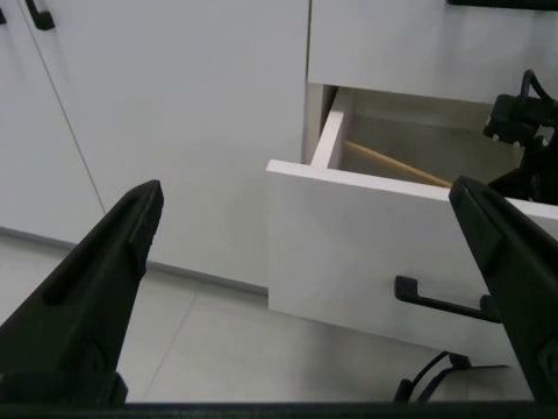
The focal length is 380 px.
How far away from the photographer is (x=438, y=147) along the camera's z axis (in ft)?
1.958

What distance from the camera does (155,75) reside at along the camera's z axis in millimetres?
500

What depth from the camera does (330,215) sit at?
1.085 ft

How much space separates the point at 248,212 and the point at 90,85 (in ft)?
0.954

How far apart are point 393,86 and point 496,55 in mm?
105

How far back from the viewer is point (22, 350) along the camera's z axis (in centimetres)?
6.8

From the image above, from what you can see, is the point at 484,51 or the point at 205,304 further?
the point at 205,304

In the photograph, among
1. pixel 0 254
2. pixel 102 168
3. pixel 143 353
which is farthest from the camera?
pixel 0 254

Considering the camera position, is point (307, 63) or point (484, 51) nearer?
point (484, 51)

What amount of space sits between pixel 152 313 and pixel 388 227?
617 millimetres

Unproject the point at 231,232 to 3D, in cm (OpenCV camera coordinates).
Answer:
(-7.9, 3.8, 64.2)

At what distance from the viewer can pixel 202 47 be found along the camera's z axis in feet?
1.504

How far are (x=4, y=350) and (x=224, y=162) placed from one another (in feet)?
1.631

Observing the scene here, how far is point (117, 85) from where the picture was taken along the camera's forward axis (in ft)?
1.725

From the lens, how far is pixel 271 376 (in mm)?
691

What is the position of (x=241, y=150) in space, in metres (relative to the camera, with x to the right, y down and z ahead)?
(-0.053, -0.083, 0.536)

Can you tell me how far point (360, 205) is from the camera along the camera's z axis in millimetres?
314
